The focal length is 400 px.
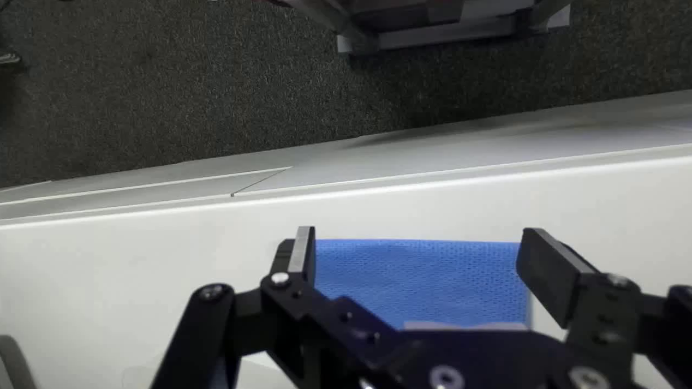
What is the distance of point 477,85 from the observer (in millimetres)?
1084

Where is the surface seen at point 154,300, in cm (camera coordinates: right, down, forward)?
(-19.7, 11.0, 41.3)

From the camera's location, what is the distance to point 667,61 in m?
0.967

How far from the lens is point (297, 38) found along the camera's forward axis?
1.179 meters

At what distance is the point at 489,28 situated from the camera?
992 millimetres

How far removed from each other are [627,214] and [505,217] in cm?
7.9

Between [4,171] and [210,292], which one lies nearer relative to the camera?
[210,292]

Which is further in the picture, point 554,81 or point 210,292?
point 554,81

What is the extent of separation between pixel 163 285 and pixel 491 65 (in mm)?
975

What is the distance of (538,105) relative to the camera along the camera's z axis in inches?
41.68

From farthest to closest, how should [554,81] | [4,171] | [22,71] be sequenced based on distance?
[4,171], [22,71], [554,81]

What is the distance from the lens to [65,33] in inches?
54.41

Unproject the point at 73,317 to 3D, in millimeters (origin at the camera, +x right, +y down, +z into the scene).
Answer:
(-304, 137, 448)

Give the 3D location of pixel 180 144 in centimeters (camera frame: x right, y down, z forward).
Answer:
(-56.3, -16.9, 136.4)

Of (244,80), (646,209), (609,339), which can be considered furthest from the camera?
(244,80)

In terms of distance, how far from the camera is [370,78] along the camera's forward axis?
115.1 centimetres

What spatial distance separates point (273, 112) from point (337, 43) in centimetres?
28.6

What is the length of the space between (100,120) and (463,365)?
5.391 feet

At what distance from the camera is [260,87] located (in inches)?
48.91

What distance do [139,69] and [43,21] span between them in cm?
40.4

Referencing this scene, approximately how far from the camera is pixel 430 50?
1.093 m

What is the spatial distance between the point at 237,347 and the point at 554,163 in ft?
0.860

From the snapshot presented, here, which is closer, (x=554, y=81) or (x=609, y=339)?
(x=609, y=339)
